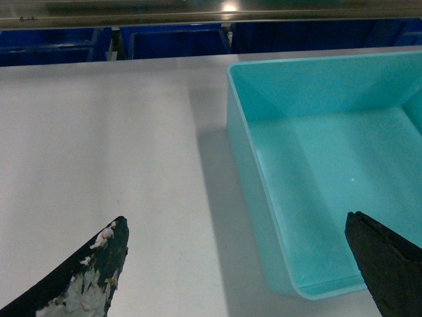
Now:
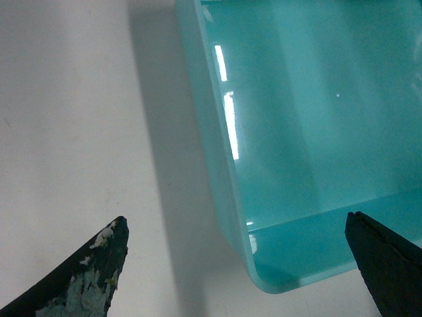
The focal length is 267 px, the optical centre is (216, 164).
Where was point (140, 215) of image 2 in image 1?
[203, 271]
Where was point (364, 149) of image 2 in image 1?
[384, 221]
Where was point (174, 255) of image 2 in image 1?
[231, 308]
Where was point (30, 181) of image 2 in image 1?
[128, 243]
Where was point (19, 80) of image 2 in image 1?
[128, 176]
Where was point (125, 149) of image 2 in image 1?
[193, 221]
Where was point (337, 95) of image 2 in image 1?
[352, 179]
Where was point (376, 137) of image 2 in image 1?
[394, 211]
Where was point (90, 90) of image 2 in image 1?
[171, 181]
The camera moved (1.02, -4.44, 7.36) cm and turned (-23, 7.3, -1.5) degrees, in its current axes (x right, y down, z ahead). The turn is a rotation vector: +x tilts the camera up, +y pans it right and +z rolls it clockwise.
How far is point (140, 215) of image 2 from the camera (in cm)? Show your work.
Same point in image 1: (203, 271)
Lens distortion: small
With the camera's turn undone = (203, 271) rotated by (23, -7.3, 1.5) degrees = (169, 158)
Parallax in y = 158 - 215 = -57 px
Pixels from centre = 158 - 164 = -6 px
Depth = (focal length · move down - pixels from centre · move ahead) / parallax = (267 · (-4.44) - (-6) · 7.36) / (-57) = (-1185.48 - (-44.16)) / (-57) = -1141.32 / (-57) = 20.0 cm
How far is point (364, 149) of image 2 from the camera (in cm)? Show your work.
Same point in image 1: (384, 221)
Lens distortion: small
With the camera's turn undone = (384, 221) rotated by (23, -7.3, 1.5) degrees = (339, 116)
Parallax in y = 116 - 149 = -33 px
Pixels from centre = 116 - 164 = -48 px
Depth = (focal length · move down - pixels from centre · move ahead) / parallax = (267 · (-4.44) - (-48) · 7.36) / (-33) = (-1185.48 - (-353.28)) / (-33) = -832.2 / (-33) = 25.2 cm
